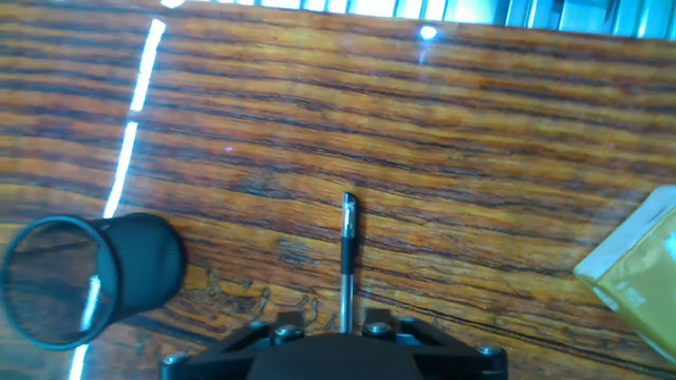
[request] Give a pixel on a pen, and its distance along the optical axis in meters.
[reply] (346,259), 0.38 metres
[request] does the surface at (292,226) sit further than 0.21 metres away from the lens
Return a boolean.
[reply] True
[request] I'd like the distance from the camera to the surface at (621,319). No need to be exact. Use a full sentence.
[reply] The camera sees the surface at (621,319) at a depth of 0.35 metres.
